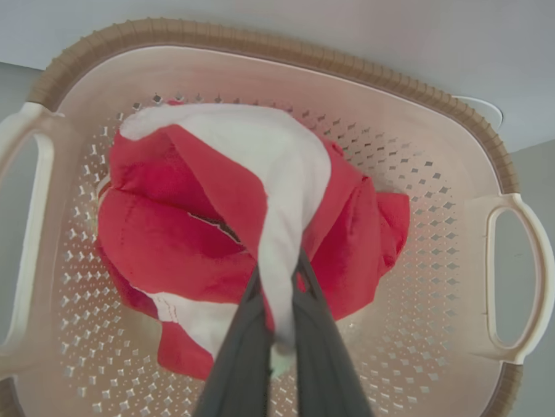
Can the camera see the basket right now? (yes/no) Yes.
